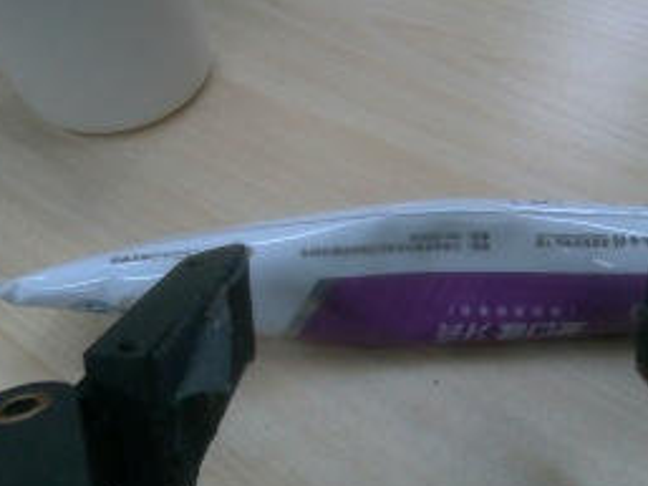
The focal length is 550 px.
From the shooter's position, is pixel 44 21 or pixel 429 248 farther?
pixel 44 21

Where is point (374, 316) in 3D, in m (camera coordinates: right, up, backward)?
(0.013, -0.018, -0.133)

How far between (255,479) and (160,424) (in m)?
0.07

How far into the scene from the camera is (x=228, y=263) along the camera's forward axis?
9.1cm

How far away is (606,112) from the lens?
191mm

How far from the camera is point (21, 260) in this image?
7.18 inches

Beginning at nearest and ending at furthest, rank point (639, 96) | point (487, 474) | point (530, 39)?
point (487, 474)
point (639, 96)
point (530, 39)

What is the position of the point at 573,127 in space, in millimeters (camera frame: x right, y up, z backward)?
(90, 42, -188)

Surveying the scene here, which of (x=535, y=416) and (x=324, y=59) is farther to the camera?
(x=324, y=59)

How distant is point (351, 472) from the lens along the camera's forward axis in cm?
13.0

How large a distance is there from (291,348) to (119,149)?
10.5cm

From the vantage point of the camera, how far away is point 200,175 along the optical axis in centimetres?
19.5

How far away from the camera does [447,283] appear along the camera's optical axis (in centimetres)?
13.1

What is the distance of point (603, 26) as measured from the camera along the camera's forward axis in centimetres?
22.0

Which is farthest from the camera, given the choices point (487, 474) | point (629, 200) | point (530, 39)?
point (530, 39)

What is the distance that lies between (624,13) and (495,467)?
20.5 centimetres

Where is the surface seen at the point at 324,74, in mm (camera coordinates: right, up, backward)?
(1, 67, -220)

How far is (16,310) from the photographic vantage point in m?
0.17

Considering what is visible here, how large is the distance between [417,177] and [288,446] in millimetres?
94

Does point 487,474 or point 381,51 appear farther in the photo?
point 381,51

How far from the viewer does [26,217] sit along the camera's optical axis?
0.19 meters

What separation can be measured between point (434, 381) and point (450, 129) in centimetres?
9.6
